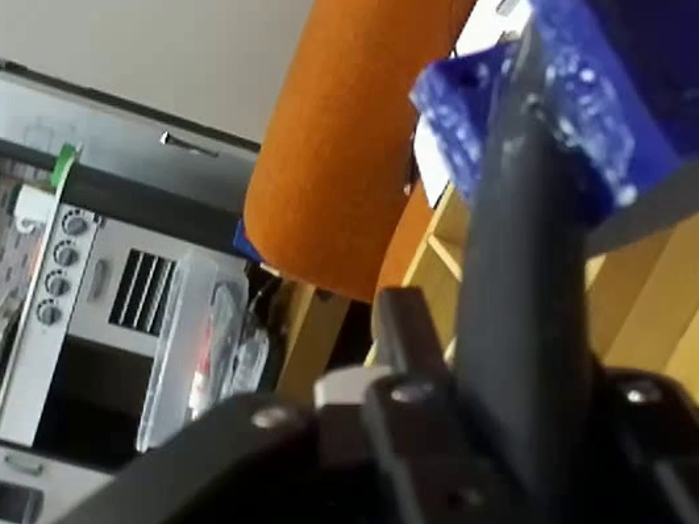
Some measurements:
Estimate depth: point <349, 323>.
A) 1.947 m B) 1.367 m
A
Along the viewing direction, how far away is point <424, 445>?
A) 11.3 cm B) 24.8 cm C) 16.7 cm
A
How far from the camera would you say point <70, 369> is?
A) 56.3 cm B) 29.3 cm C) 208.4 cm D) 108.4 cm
C
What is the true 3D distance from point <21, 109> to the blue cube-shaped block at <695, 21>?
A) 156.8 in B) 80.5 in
B
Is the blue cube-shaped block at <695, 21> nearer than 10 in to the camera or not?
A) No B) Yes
B
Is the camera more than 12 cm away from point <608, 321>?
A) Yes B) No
A
